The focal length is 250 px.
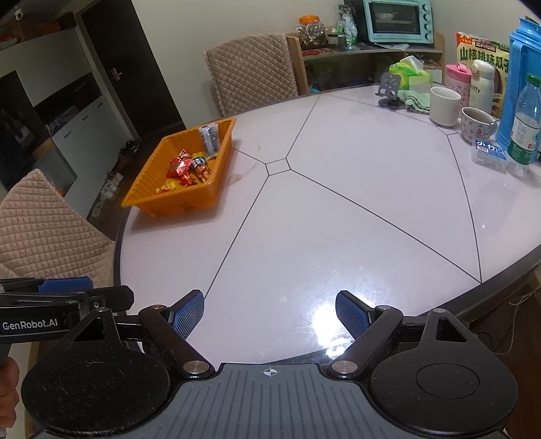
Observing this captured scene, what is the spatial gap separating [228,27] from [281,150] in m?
1.166

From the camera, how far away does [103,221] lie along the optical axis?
1957 mm

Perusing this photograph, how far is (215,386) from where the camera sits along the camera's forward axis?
0.050 meters

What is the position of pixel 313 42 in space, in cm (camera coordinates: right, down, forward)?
(23.4, -103.5, 106.7)

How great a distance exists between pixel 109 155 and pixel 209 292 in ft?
9.384

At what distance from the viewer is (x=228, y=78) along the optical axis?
1.144 metres

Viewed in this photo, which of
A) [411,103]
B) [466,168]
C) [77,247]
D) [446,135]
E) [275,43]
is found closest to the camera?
[466,168]

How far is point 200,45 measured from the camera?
1142 mm

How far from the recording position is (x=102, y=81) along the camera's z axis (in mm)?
2169

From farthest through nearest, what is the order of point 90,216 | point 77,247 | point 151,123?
point 151,123
point 90,216
point 77,247

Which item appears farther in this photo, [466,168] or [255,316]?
[466,168]

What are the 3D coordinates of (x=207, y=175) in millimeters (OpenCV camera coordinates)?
(-134, -125, 519)

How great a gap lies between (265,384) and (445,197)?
444 mm

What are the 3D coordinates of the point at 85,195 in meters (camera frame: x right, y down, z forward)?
(-1.776, -0.369, 1.925)

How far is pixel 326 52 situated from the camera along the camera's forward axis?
968 millimetres

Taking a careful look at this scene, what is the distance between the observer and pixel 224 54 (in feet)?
3.458

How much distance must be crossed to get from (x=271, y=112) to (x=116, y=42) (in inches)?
115.74

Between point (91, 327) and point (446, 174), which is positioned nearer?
point (91, 327)

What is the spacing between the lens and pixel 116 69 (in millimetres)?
2202

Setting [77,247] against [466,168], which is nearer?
[466,168]

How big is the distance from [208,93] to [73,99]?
193.4 centimetres

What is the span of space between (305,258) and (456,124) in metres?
0.559

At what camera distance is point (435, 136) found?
18.53 inches
